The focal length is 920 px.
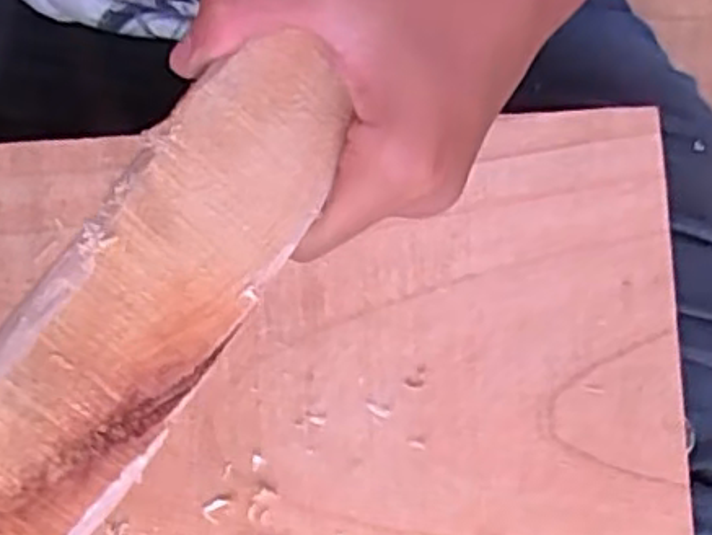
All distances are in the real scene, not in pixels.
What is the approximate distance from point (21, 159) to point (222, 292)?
7.55 inches

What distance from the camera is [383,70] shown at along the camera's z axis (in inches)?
10.72

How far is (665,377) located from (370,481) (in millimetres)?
124

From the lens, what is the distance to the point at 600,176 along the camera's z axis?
39.5 centimetres

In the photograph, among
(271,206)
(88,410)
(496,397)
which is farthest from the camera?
(496,397)

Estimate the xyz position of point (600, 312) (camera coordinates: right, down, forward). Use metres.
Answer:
(0.097, 0.019, 0.383)

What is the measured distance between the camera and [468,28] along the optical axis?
0.281 m

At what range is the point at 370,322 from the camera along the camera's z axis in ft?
1.250

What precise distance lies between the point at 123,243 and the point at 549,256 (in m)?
0.206

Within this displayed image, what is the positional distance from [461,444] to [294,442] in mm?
68

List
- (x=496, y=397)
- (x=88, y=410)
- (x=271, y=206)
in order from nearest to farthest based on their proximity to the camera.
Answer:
(x=88, y=410), (x=271, y=206), (x=496, y=397)

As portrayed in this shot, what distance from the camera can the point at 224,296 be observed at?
252 millimetres

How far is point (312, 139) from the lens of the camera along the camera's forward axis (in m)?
0.282

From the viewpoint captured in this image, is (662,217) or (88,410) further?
(662,217)

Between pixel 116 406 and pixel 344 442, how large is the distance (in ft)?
0.523

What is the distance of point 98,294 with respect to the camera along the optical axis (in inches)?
9.06

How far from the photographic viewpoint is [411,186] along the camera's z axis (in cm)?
27.8

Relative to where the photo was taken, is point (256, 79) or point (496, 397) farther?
point (496, 397)

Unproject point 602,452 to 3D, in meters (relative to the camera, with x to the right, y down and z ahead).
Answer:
(0.097, 0.074, 0.371)

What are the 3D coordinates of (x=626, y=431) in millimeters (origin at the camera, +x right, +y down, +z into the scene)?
(106, 66, 373)

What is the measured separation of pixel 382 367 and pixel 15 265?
0.162m

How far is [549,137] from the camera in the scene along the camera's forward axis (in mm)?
399

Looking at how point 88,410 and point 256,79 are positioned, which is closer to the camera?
point 88,410
